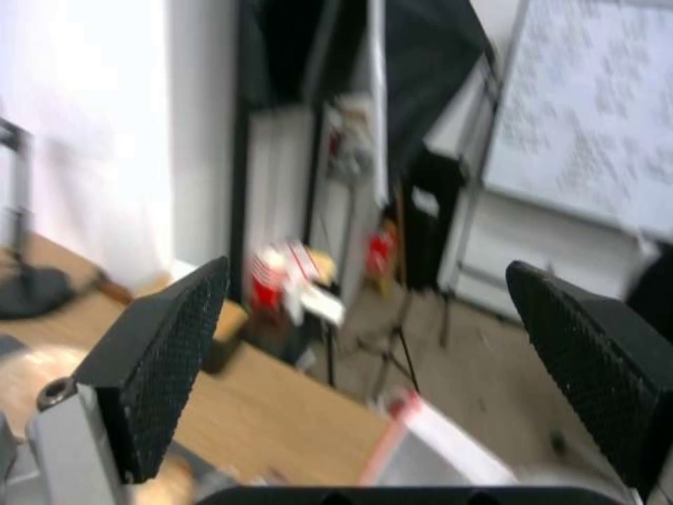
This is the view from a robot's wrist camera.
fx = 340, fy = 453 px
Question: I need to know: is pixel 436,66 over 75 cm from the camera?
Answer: yes

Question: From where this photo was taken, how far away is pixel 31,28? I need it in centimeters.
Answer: 75.5 cm

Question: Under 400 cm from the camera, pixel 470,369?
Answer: yes

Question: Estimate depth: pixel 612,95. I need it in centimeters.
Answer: 173.1 cm

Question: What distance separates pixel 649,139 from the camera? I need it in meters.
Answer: 1.727 m

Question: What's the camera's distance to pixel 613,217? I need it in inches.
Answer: 74.6 in

